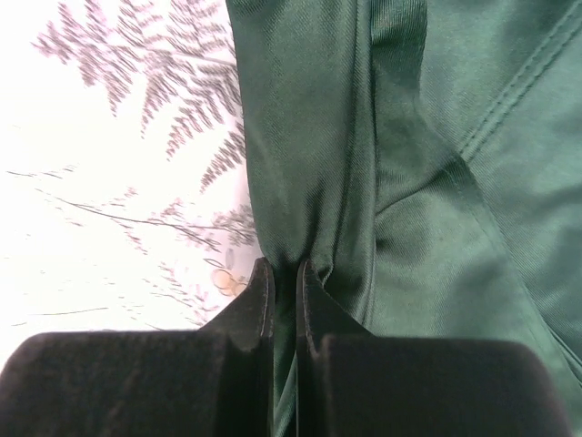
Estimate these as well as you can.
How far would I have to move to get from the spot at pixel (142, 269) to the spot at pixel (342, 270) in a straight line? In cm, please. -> Roughly 8.9 cm in a straight line.
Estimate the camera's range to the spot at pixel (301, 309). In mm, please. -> It's 93 mm away.
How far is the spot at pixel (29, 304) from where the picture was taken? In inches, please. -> Estimated at 6.7 in.
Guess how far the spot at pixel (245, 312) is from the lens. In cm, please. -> The camera is 9.0 cm from the spot at pixel (245, 312).
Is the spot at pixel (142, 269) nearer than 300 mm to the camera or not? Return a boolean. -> True
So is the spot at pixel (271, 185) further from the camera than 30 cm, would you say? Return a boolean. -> False
